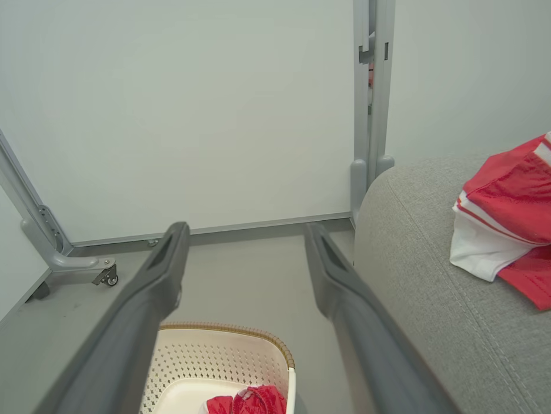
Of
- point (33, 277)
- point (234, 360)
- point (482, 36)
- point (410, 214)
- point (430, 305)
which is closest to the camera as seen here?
point (430, 305)

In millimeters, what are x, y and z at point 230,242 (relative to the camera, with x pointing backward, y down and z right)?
(-930, 117, -147)

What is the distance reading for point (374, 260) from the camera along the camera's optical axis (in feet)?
1.435

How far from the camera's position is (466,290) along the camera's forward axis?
0.282m

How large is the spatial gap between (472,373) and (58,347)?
837mm

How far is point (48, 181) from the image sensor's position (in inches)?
30.69

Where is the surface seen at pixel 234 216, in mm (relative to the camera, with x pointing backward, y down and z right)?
(-859, 30, -122)

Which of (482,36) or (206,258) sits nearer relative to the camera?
(482,36)

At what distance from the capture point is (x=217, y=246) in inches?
36.25

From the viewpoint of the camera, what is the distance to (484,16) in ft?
2.027

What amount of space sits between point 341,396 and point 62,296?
82.3cm

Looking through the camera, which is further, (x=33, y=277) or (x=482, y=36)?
(x=33, y=277)

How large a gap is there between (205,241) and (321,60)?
2.068 feet

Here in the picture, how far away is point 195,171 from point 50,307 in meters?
0.598

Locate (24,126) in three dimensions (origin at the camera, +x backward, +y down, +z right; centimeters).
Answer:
(-69.3, -22.3, -68.7)

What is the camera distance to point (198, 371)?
53.1 cm

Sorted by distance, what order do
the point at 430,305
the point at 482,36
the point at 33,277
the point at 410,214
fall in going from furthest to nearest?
the point at 33,277, the point at 482,36, the point at 410,214, the point at 430,305

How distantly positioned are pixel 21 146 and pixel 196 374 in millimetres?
781

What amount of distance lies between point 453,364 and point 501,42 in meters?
0.693

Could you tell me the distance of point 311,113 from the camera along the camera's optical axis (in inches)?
28.12

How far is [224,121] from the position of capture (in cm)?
71.5

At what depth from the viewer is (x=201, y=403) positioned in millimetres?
512

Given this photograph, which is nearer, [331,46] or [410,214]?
[410,214]
